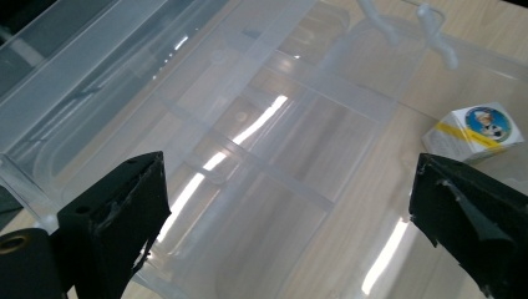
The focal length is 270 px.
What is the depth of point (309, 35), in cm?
39.5
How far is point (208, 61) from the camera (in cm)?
39.1
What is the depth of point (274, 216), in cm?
29.7
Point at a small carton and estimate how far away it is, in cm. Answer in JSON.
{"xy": [473, 133], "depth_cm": 24.5}
